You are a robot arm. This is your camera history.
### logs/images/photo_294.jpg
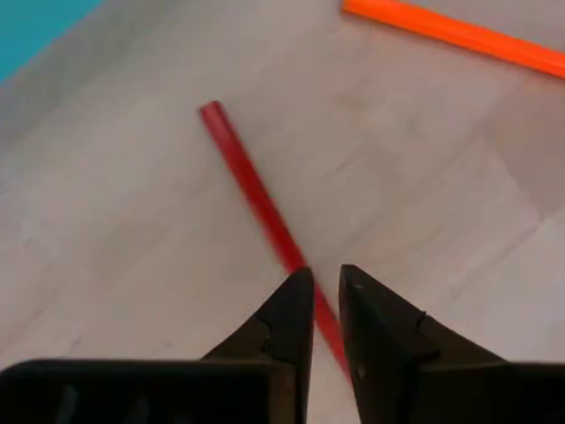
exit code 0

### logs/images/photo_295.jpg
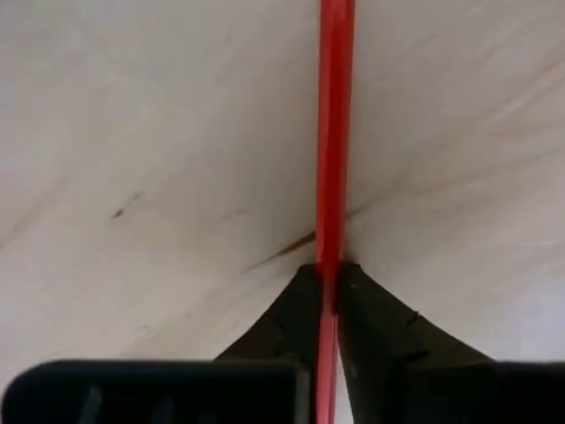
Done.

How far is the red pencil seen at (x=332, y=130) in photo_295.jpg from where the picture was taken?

0.086 metres

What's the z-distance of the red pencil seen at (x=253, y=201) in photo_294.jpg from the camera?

0.130 metres

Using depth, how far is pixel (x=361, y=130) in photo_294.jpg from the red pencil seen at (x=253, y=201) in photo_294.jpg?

0.045 metres

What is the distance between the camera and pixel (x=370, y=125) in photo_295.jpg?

0.087 metres

